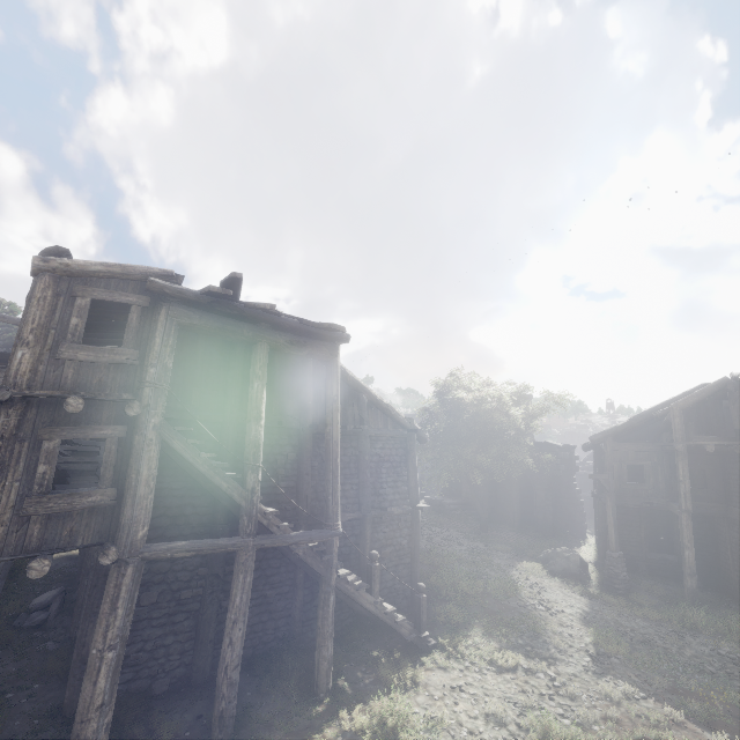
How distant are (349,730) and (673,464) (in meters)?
18.9

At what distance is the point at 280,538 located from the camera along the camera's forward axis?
29.3 ft

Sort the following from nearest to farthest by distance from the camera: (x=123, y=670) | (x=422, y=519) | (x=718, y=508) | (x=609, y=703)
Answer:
1. (x=123, y=670)
2. (x=609, y=703)
3. (x=718, y=508)
4. (x=422, y=519)

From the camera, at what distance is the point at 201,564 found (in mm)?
9789

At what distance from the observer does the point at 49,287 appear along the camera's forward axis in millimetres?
7180

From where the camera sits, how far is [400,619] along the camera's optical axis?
10.6m

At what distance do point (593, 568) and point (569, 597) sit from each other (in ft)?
17.3

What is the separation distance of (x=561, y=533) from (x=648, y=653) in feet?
55.5

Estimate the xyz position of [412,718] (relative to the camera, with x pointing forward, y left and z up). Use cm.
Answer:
(818, -93, -771)

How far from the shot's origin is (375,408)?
47.0 feet

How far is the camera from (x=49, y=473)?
6.73m

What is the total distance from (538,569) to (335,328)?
52.6 ft

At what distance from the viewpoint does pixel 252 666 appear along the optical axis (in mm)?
10117

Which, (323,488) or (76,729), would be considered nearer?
(76,729)

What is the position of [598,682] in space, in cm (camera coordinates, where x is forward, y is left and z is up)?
(1007, -622, -851)

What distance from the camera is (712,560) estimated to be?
18.6 m

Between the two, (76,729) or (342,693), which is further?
(342,693)

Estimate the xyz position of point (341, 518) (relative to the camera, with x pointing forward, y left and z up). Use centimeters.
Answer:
(1244, 95, -499)

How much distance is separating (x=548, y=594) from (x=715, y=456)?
1083cm

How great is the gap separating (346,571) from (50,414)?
7674mm

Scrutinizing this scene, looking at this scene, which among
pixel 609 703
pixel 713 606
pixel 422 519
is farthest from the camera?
pixel 422 519

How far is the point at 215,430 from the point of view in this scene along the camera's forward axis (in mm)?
10586
